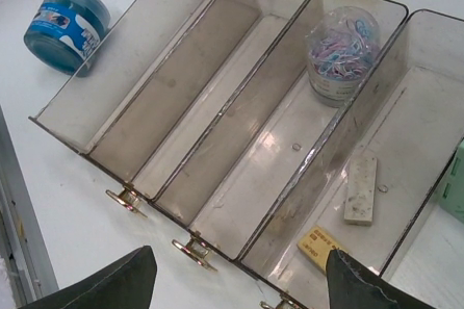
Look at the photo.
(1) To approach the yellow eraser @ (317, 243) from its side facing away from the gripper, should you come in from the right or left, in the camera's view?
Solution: right
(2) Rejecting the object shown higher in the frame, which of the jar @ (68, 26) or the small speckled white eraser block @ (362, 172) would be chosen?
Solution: the small speckled white eraser block
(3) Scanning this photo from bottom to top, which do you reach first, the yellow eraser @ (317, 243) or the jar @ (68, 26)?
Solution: the yellow eraser
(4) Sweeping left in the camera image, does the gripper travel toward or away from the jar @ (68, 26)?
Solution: toward
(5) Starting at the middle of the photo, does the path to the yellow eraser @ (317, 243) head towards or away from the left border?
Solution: away from
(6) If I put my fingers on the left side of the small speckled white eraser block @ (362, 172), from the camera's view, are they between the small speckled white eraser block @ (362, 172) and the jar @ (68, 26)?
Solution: yes
